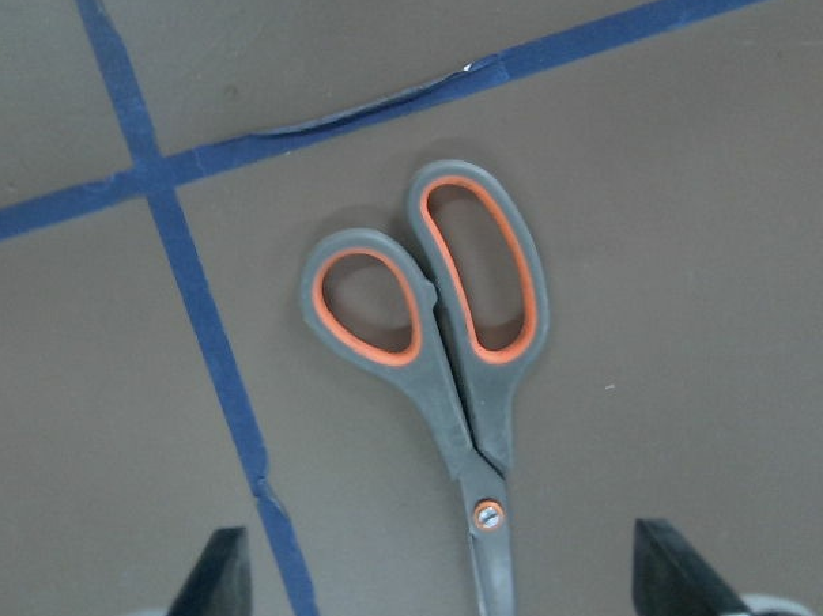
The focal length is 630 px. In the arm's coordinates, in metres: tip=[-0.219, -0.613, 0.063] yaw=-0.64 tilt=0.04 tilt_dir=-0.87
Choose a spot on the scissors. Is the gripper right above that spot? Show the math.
Scissors: at (464, 392)
Where the gripper would land: (419, 457)
Offset right in the image ~ 0.016 m
Offset up in the image ~ 0.024 m
Image right, in the arm's axes = (cos(yaw), sin(yaw)) = (cos(-0.64), sin(-0.64)) = (0.802, -0.597)
Image up, in the arm's axes = (-sin(yaw), cos(yaw)) = (0.597, 0.802)
Move = offset right * image right + offset up * image up = 0.016 * (0.802, -0.597) + 0.024 * (0.597, 0.802) = (0.027, 0.010) m
Target = tip + move = (-0.219, -0.613) + (0.027, 0.010) = (-0.192, -0.603) m
Distance to move = sqrt(0.027**2 + 0.010**2) = 0.029 m
Lined up (within 0.02 m)? 0.029 >= 0.02, so no
